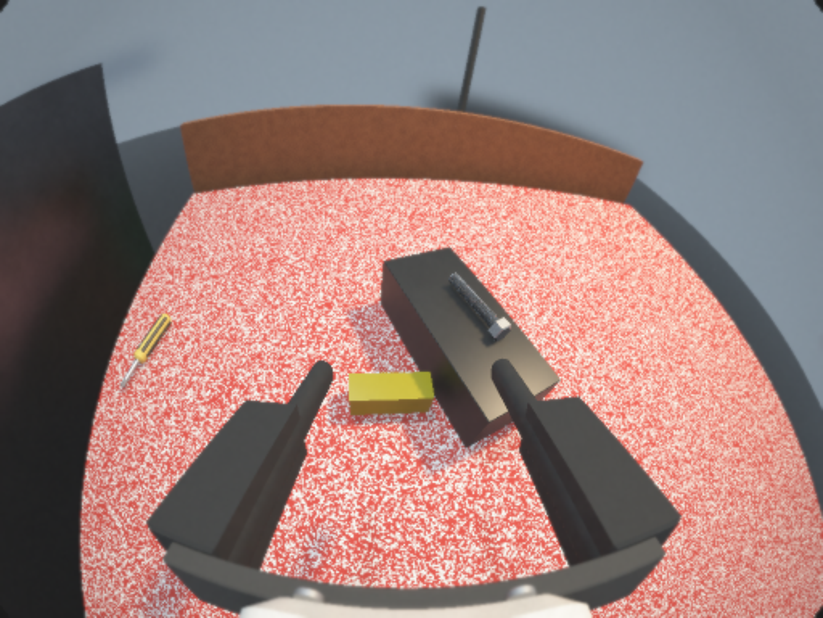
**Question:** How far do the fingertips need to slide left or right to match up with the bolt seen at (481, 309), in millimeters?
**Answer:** It comes to 63 millimeters right.

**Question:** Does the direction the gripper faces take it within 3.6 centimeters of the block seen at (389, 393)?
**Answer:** no

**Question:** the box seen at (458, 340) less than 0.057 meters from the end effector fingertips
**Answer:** no

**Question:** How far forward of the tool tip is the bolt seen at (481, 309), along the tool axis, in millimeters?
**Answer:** Around 136 millimeters forward.

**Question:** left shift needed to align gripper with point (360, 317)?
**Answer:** yes

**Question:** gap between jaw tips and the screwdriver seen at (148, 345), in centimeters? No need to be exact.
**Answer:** 32 centimeters in a straight line.

